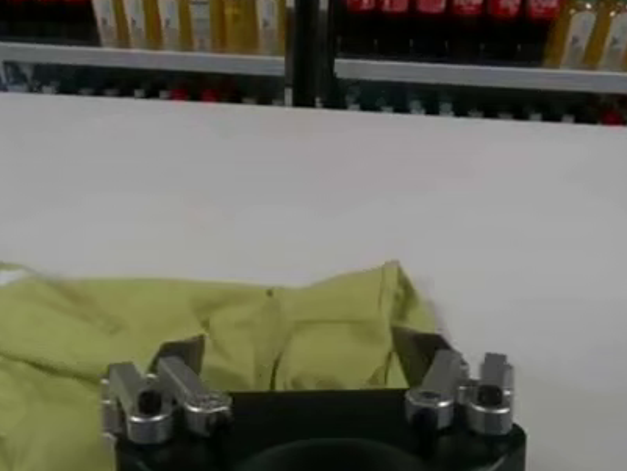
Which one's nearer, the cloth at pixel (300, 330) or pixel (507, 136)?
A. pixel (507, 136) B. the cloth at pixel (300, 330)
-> B
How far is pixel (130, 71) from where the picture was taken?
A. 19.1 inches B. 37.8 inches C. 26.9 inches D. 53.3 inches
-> D
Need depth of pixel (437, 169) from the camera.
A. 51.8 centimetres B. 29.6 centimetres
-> A
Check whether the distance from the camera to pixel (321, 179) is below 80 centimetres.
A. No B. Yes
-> B
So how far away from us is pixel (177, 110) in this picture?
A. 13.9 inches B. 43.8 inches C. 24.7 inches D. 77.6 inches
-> C
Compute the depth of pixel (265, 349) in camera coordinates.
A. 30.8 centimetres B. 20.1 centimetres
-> A
